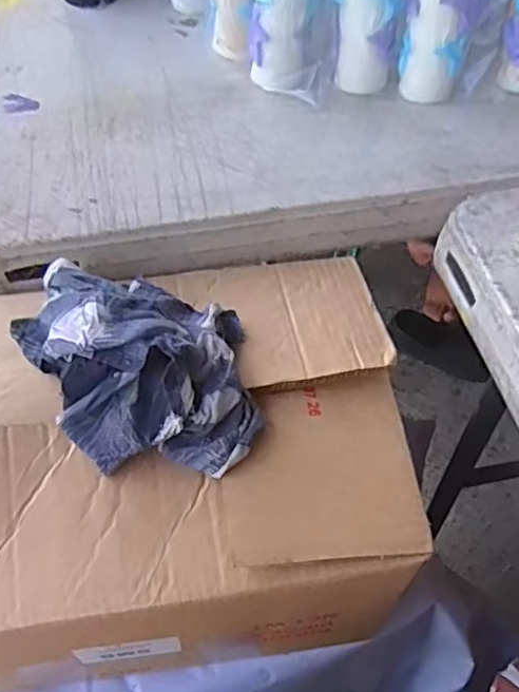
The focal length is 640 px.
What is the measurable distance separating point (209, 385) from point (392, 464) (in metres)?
0.13

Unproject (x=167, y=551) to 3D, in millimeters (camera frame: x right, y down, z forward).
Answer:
(-58, 128, 384)

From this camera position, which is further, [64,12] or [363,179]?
[64,12]

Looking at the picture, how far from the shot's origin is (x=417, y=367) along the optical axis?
135.9cm

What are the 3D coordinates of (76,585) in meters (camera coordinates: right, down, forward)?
(-0.112, 0.146, 0.371)

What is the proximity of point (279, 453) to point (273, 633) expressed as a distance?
0.16 m

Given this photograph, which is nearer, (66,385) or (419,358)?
(66,385)

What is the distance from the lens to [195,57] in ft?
2.24

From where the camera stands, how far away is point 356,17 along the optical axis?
1.944 feet

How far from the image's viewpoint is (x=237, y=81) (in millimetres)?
651

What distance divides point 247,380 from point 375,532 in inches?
5.27

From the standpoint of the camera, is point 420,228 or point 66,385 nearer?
point 66,385

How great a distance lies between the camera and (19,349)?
46.6 cm

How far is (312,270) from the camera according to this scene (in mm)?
532

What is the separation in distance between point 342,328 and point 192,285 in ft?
0.41

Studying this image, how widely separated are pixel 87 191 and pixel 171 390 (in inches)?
8.49

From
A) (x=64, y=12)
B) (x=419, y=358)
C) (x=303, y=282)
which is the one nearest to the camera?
(x=303, y=282)

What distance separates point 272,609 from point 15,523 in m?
0.18

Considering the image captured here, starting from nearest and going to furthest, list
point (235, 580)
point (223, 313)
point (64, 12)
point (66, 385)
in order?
point (235, 580), point (66, 385), point (223, 313), point (64, 12)

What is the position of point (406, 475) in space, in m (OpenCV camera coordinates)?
(0.096, 0.086, 0.417)

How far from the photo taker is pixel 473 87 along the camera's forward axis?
24.58 inches

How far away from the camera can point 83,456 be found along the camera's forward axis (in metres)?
0.41

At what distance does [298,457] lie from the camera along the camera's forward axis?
0.42 m
